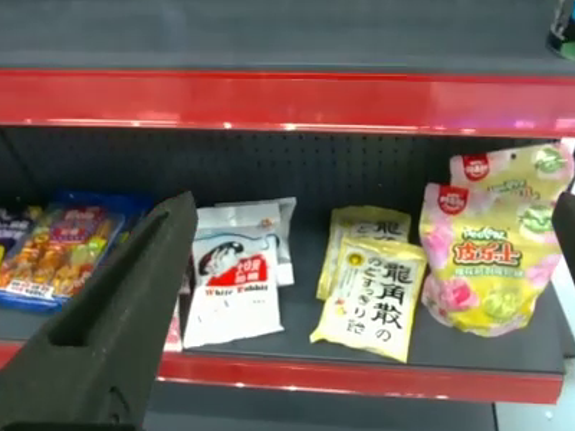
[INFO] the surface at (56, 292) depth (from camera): 29.1 inches.
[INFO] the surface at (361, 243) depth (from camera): 29.5 inches.
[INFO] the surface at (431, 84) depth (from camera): 12.6 inches.
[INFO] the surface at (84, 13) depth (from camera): 18.6 inches.
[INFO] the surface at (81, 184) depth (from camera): 35.5 inches.
